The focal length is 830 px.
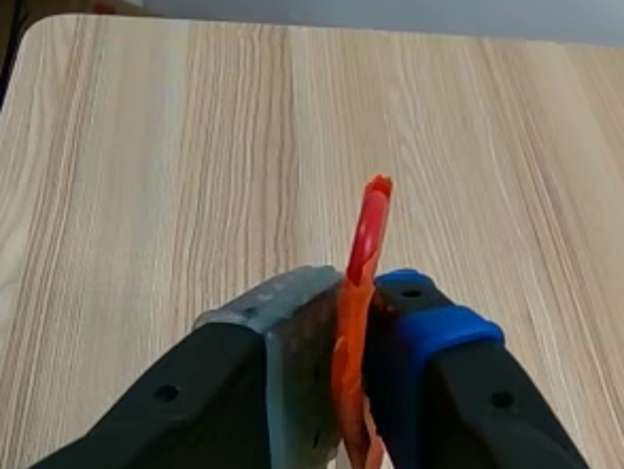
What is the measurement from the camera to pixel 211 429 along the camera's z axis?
0.088 metres

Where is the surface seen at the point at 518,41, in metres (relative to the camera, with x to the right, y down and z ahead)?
(0.186, -0.173, 0.736)

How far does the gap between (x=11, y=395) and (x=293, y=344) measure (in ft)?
1.292

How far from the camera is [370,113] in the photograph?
649 mm

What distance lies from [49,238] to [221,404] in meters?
0.477

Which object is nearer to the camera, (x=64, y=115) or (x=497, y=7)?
(x=64, y=115)

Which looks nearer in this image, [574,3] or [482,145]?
[482,145]

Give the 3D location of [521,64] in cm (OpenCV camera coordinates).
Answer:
(18.1, -14.7, 71.1)

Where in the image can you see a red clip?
(366, 230)

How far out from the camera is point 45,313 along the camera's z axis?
1.652 feet

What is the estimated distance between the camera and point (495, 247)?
0.558 metres

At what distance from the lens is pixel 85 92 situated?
646mm

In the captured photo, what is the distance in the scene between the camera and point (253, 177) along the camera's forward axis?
1.945 feet

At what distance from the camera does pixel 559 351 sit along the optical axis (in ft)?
1.637

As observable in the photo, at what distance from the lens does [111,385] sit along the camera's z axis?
0.470 metres

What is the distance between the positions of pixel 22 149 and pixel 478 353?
549 mm

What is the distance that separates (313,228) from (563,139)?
22.5 cm
